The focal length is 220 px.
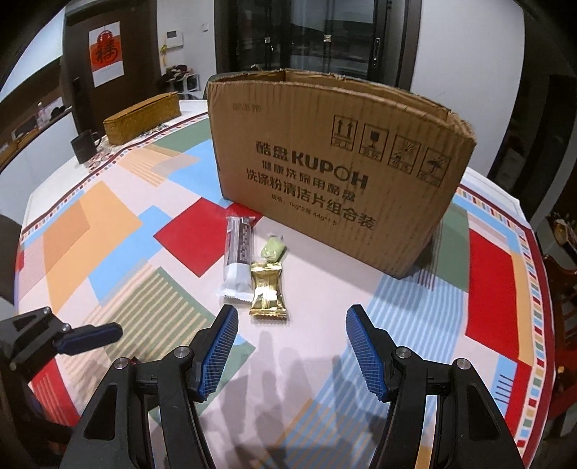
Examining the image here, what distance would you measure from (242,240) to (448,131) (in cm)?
19.3

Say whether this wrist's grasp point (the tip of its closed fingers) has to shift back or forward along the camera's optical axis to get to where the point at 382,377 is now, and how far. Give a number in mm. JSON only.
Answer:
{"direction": "back", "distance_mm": 62}

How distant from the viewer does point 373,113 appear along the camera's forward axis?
0.11 m

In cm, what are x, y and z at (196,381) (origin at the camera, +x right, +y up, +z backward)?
(-3.4, -4.7, -6.4)

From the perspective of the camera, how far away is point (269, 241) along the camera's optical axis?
0.22m

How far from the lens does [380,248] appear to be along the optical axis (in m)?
0.18

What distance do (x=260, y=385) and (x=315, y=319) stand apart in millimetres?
69

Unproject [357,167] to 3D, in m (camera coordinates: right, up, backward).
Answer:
(0.046, 0.057, -0.145)

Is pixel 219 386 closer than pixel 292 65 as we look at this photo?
Yes

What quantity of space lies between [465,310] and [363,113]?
0.694 ft

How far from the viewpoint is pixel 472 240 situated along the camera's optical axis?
0.24 m

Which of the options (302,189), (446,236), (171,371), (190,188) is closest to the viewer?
(171,371)

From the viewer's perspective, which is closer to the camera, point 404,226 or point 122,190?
point 404,226

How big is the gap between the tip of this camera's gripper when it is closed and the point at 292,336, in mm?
49

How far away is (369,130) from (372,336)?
0.392ft

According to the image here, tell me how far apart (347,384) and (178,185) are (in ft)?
1.09

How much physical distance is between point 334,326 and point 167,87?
7.826 feet

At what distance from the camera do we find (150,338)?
0.15 m

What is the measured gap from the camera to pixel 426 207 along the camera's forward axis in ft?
0.44

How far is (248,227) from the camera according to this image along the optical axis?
0.745 feet

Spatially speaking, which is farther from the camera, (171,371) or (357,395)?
(357,395)

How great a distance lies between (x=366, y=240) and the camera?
188 millimetres

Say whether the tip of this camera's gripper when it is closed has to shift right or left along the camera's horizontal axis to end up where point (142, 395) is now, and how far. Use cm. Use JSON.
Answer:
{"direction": "left", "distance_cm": 6.0}

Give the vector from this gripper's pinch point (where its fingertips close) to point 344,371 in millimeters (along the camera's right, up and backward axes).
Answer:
(39, -57, -18)

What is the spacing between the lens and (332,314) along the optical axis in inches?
7.04

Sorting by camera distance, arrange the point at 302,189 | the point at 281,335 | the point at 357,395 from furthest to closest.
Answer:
the point at 302,189
the point at 281,335
the point at 357,395

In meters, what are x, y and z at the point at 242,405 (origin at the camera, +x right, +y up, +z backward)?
(-0.035, -0.113, -0.129)
